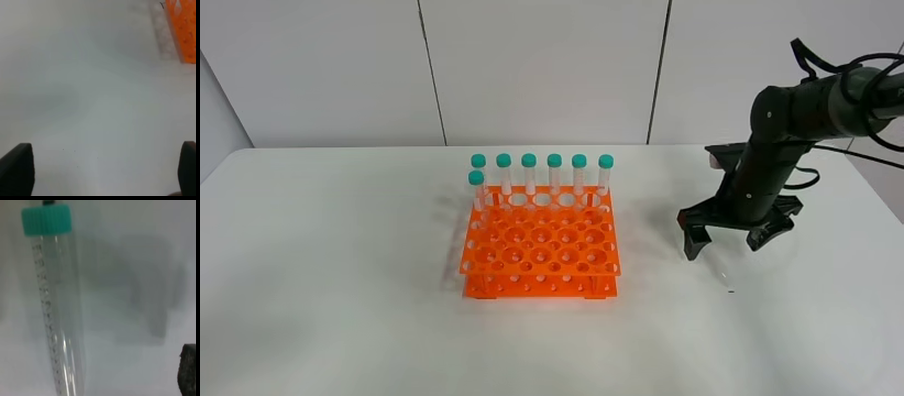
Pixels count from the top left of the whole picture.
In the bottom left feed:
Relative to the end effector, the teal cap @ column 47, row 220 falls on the left.
